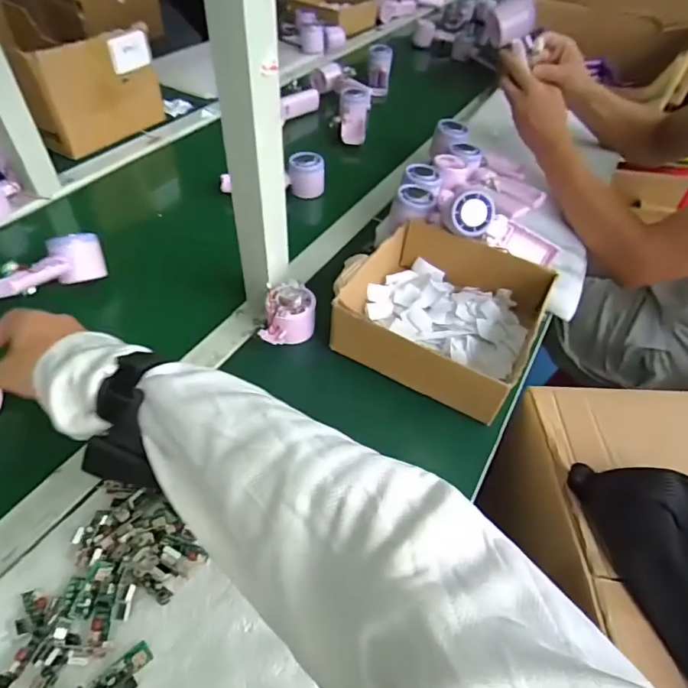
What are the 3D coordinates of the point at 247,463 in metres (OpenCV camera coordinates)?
(-0.054, 0.067, 0.263)

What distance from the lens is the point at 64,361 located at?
32.7cm

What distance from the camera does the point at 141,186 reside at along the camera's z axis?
911mm

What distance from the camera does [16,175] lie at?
0.701 m

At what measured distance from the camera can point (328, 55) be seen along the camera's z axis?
1.172 metres

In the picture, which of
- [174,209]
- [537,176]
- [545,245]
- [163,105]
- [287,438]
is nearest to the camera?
[287,438]

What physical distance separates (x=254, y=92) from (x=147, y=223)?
0.655 meters

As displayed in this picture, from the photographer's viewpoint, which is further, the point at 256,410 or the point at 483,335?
the point at 483,335

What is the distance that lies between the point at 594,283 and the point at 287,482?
2.646ft

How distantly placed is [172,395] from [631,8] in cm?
120.6

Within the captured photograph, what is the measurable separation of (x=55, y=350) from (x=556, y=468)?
45.1cm

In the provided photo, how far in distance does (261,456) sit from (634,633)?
1.140ft

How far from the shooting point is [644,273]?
2.059 feet

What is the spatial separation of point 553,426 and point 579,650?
0.337m

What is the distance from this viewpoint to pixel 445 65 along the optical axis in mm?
1245

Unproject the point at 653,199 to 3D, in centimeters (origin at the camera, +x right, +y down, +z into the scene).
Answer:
(85.6, -39.9, 129.3)

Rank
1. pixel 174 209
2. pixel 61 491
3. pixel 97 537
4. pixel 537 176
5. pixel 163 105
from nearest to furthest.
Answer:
pixel 97 537 → pixel 61 491 → pixel 537 176 → pixel 163 105 → pixel 174 209

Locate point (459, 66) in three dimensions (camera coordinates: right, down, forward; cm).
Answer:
(30.4, -73.0, 122.7)

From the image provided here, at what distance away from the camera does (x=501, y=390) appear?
0.451 meters

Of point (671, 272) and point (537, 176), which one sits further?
point (537, 176)

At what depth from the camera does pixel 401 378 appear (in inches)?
20.22

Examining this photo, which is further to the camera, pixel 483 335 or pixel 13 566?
pixel 483 335

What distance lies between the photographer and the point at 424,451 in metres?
0.529
